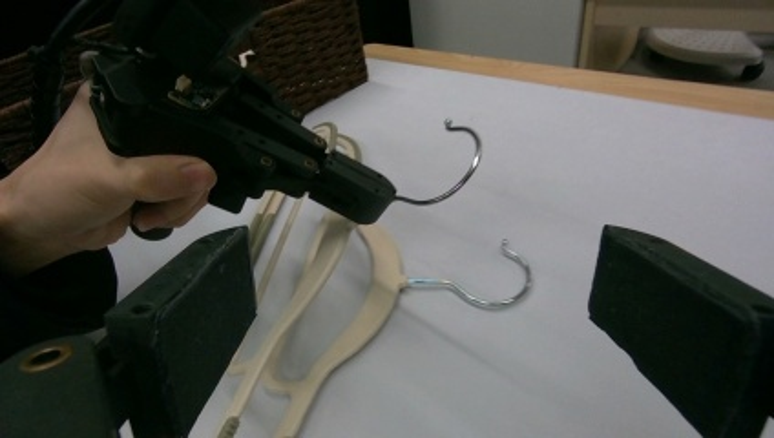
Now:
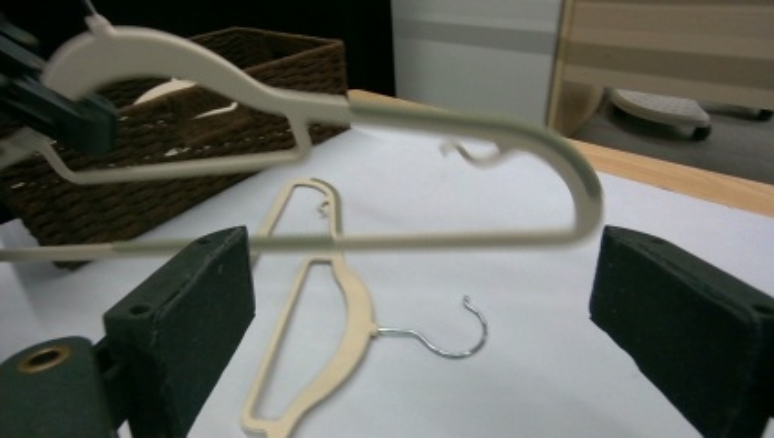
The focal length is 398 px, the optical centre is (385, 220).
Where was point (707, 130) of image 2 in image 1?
[759, 68]
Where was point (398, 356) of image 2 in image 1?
[432, 309]
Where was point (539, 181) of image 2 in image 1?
[579, 117]
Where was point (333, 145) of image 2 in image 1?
[350, 97]
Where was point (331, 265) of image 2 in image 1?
hidden
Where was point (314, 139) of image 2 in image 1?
[330, 93]
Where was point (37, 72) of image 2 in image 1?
moved
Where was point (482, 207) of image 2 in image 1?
[516, 148]
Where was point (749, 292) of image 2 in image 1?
on the gripper
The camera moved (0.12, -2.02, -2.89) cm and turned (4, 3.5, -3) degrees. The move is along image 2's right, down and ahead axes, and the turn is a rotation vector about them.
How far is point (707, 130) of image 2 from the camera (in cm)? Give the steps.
In image 1: (759, 68)
Lens distortion: small
Without the rotation = (759, 68) rotated by (-4, -3.5, 3) degrees = (715, 124)
Shift in x = 715 - 707 = 8 px, too small to triangulate
Depth by eye ≈ 154.3 cm
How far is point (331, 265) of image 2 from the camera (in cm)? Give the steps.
In image 1: hidden, so can't triangulate
Depth by eye ≈ 34.4 cm
